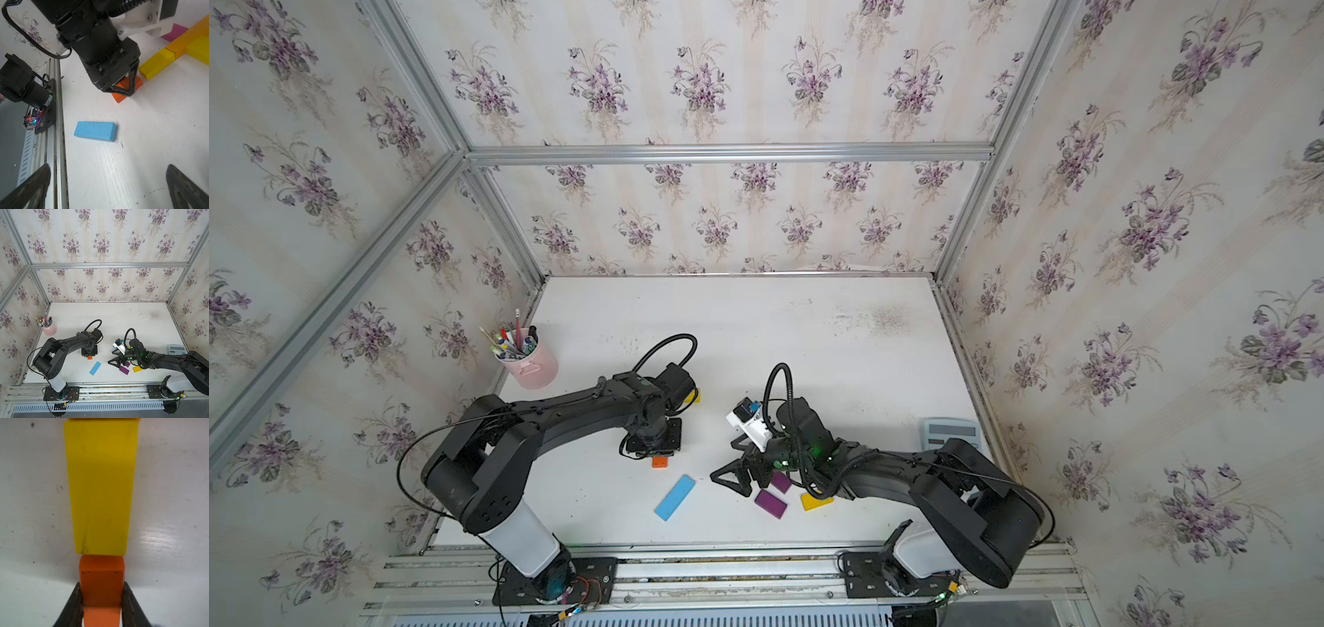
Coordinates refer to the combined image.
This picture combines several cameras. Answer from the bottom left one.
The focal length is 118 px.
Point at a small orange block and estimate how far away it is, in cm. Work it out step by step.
Pixel: (101, 581)
Edge pixels: (81, 591), (122, 591)
Apparent size = 122 − 81 = 41 px
Actual size ≈ 2.9 cm
Distance = focal length × actual size ÷ apparent size = 118 × 2.9 ÷ 41 = 8.3 cm
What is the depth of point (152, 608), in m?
0.105
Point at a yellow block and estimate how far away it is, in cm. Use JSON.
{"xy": [100, 490], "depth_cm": 5.6}
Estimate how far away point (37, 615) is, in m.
0.121
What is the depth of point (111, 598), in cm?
8.4
